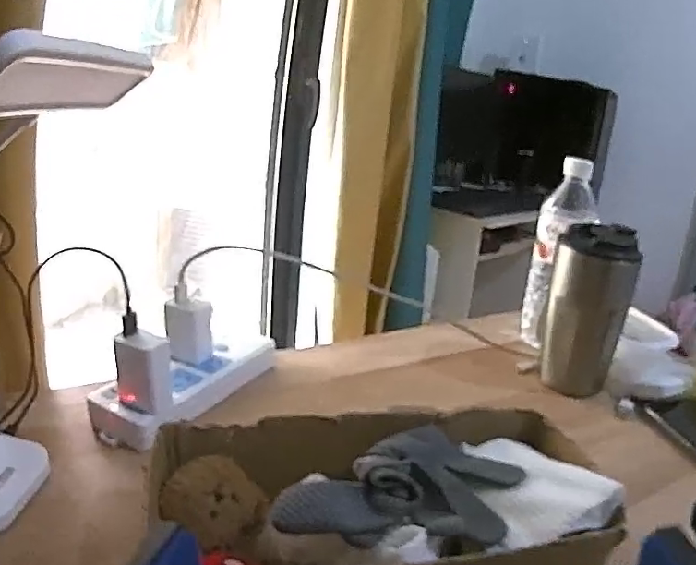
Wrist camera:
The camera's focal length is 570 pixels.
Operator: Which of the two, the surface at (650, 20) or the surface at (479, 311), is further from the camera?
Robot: the surface at (650, 20)
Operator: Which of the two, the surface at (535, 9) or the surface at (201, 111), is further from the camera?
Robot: the surface at (535, 9)
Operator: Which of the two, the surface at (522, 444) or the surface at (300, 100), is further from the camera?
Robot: the surface at (300, 100)
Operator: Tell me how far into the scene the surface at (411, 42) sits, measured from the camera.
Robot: 3.7 ft
